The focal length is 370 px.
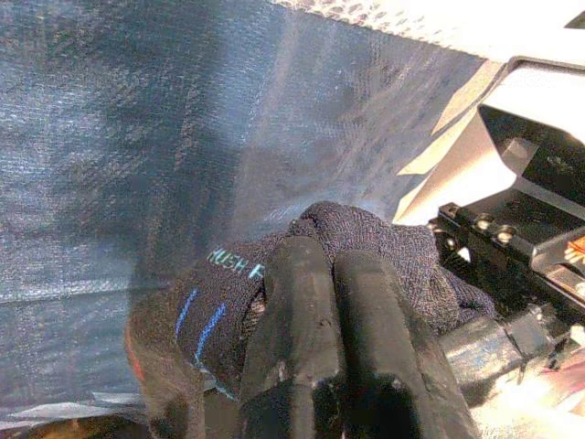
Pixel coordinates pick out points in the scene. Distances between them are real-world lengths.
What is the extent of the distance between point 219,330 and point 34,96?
0.158 metres

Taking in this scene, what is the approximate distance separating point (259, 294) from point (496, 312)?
0.247ft

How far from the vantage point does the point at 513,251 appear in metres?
0.130

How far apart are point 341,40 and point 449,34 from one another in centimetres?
7.6

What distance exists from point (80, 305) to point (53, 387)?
152 mm

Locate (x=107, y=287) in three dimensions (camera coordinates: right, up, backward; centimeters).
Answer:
(-15.7, -5.8, -31.1)

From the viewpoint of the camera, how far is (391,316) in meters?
0.066

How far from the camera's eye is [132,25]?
17.5 centimetres

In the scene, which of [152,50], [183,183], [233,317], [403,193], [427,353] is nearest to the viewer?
[427,353]

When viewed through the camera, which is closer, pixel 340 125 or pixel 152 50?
pixel 152 50

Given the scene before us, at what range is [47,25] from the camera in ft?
0.520

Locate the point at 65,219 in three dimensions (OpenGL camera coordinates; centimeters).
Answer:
(-15.0, -0.1, -24.2)

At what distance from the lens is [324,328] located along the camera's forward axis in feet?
0.207

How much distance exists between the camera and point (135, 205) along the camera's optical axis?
261mm

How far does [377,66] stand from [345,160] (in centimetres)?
10.9

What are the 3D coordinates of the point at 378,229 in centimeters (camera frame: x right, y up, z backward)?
(2.5, -0.3, -11.5)

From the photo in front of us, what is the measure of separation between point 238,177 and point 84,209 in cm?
11.0

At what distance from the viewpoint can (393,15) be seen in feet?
0.741

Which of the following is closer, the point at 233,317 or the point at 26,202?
the point at 233,317

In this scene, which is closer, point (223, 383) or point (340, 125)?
point (223, 383)

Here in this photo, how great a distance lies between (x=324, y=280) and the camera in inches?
2.90

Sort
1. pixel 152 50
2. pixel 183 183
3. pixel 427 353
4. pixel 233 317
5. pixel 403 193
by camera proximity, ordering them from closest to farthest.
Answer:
pixel 427 353 < pixel 233 317 < pixel 152 50 < pixel 183 183 < pixel 403 193

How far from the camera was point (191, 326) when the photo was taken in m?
0.109
